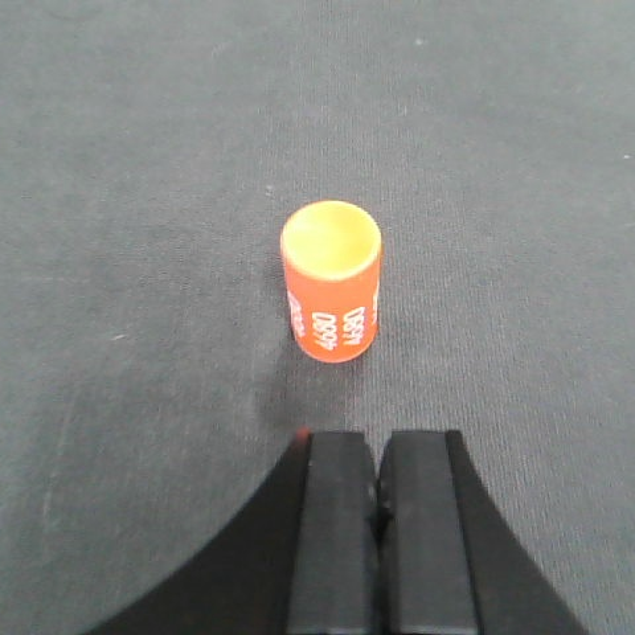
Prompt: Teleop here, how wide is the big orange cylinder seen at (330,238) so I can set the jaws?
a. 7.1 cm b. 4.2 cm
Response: b. 4.2 cm

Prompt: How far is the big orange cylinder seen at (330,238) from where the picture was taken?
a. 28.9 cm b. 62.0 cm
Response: a. 28.9 cm

